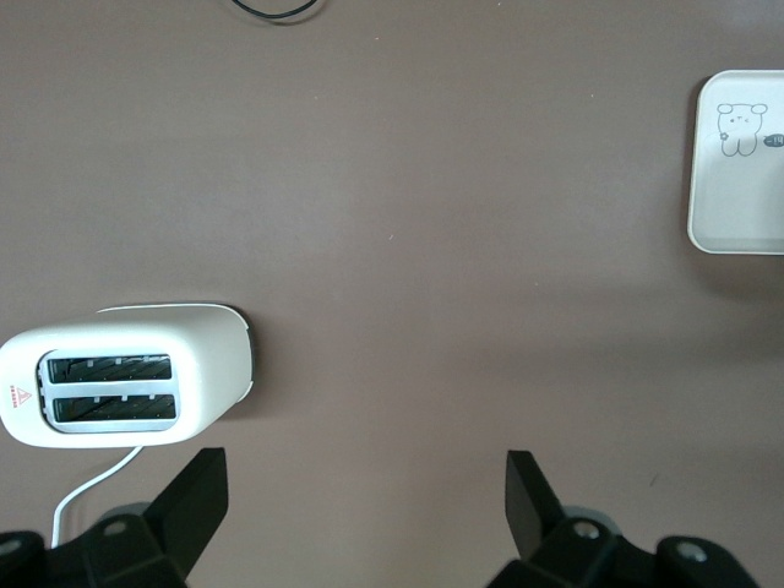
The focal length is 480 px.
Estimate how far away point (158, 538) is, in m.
0.113
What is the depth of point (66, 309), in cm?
63.4
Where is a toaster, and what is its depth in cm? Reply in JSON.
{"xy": [124, 392], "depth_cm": 50.1}
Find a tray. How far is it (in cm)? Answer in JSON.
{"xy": [735, 184], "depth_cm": 59.2}
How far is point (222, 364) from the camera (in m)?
0.534
